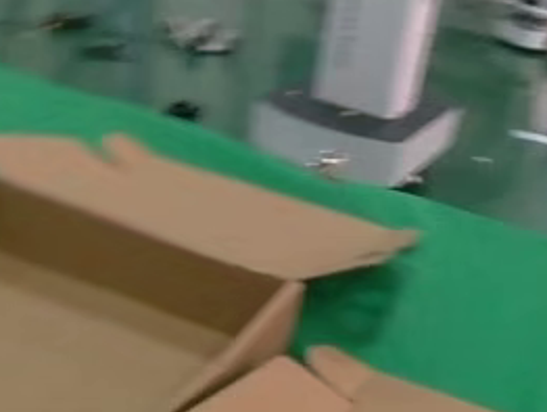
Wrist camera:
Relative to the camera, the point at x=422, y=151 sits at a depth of 2672 millimetres.
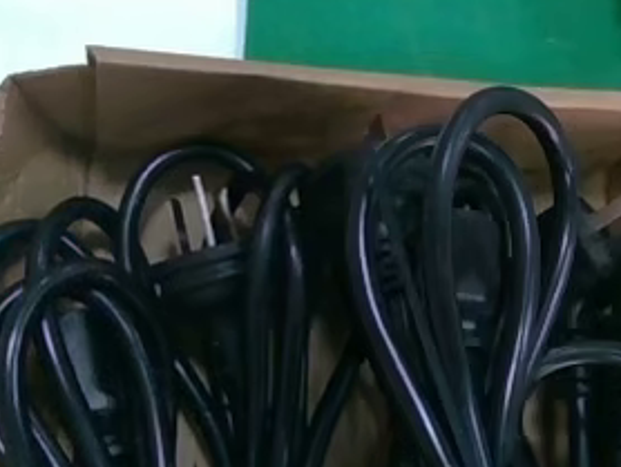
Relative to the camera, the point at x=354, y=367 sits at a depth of 260 millimetres.
